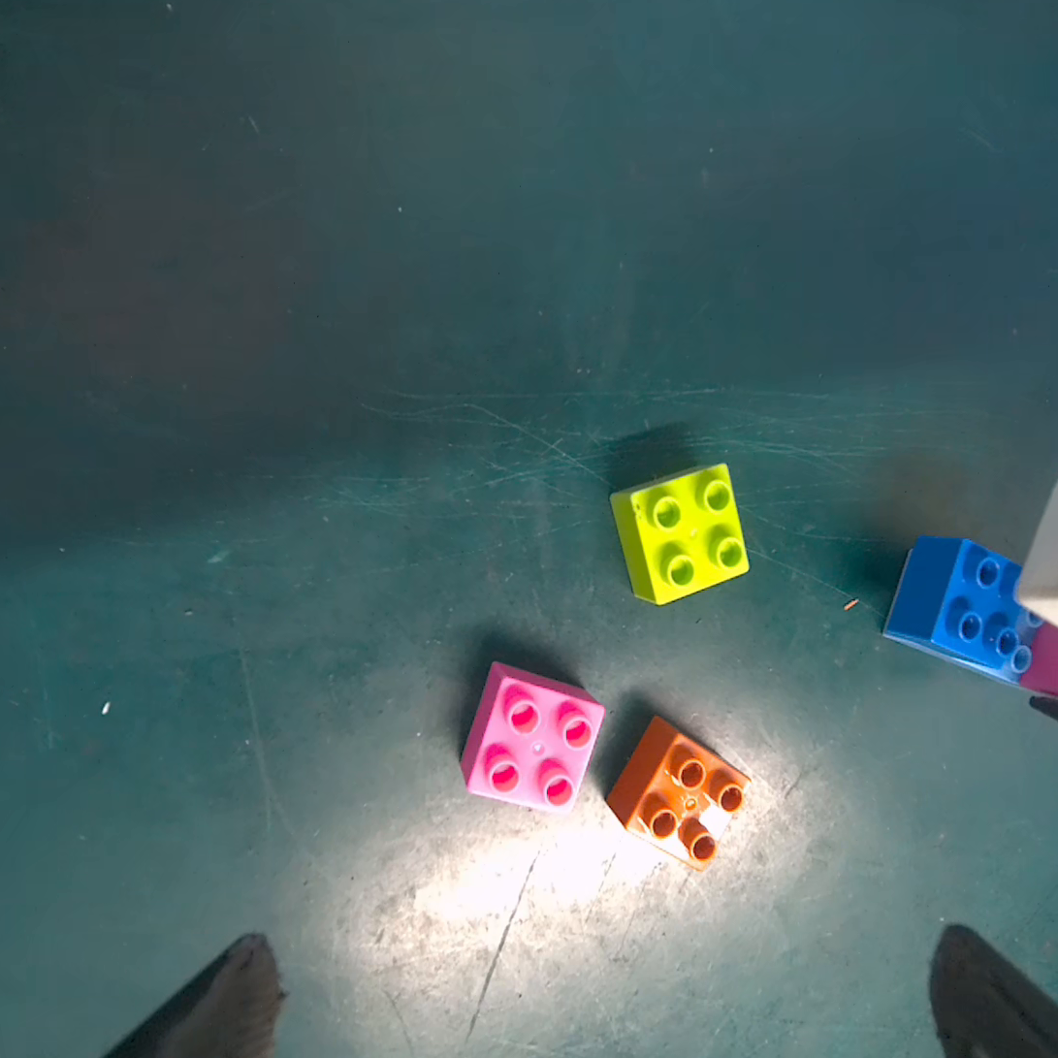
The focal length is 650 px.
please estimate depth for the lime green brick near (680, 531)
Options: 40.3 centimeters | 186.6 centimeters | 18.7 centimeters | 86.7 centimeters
18.7 centimeters
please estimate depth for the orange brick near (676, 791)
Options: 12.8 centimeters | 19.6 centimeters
19.6 centimeters
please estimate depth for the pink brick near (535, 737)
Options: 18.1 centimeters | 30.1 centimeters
18.1 centimeters
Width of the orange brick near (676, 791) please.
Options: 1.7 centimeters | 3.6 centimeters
3.6 centimeters
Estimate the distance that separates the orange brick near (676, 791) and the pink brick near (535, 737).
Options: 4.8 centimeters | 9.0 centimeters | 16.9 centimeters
4.8 centimeters
